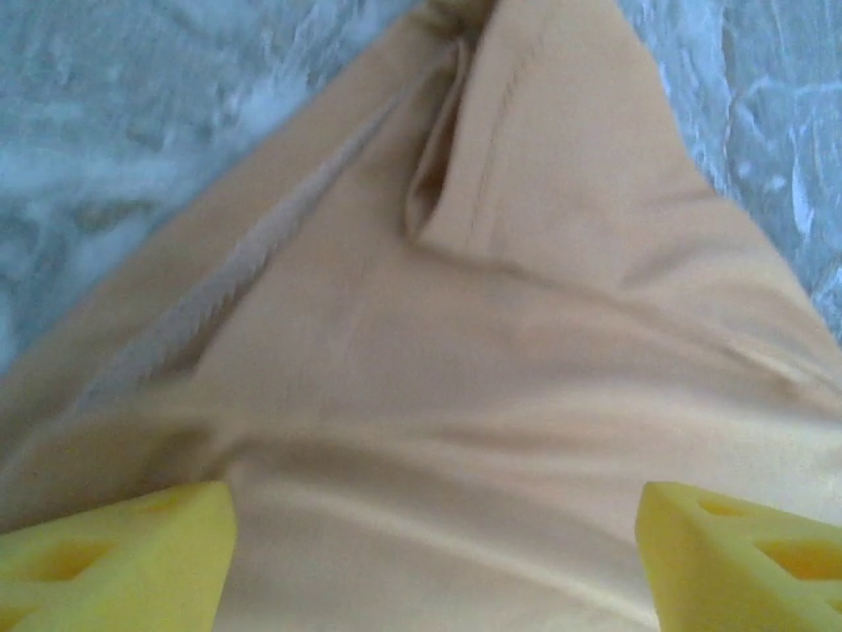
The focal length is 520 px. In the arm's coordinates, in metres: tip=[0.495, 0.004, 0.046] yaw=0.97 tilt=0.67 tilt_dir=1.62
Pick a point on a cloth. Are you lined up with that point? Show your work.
Cloth: pixel (516, 321)
Going straight down, the gripper lands at: (372, 468)
Offset right in the image ~ 0.040 m
Offset up in the image ~ 0.031 m
Image right, in the arm's axes = (cos(yaw), sin(yaw)) = (cos(0.97), sin(0.97)) = (0.565, 0.825)
Image up, in the arm's axes = (-sin(yaw), cos(yaw)) = (-0.825, 0.565)
Move = offset right * image right + offset up * image up = 0.040 * (0.565, 0.825) + 0.031 * (-0.825, 0.565) = (-0.003, 0.051) m
Target = tip + move = (0.495, 0.004) + (-0.003, 0.051) = (0.492, 0.055) m
Distance to move = sqrt((-0.003)**2 + 0.051**2) = 0.051 m
Lined up (within 0.02 m)? 0.051 >= 0.02, so no
